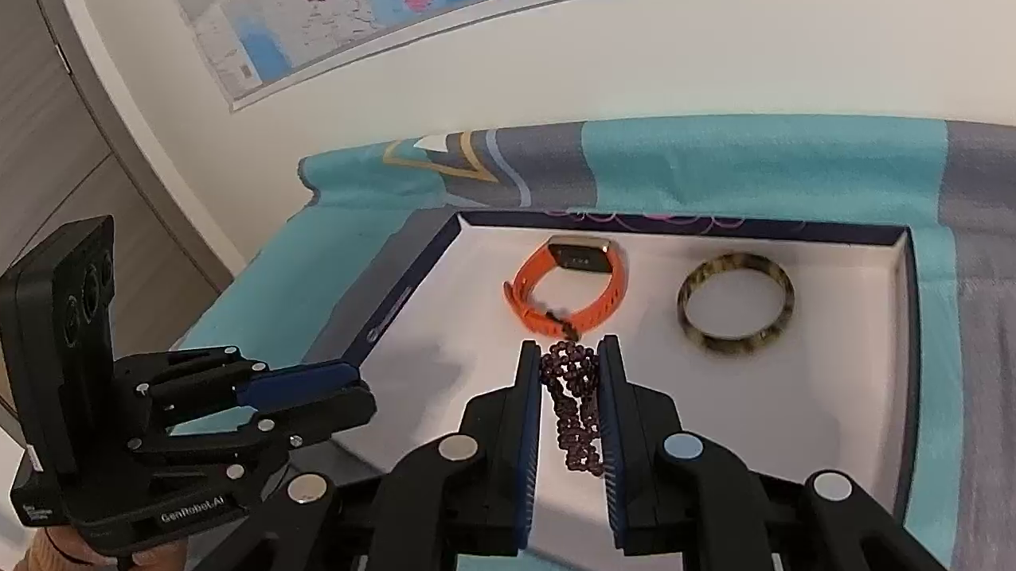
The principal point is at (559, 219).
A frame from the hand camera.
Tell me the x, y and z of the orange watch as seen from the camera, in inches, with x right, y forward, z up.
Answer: [0.0, 11.6, -0.4]
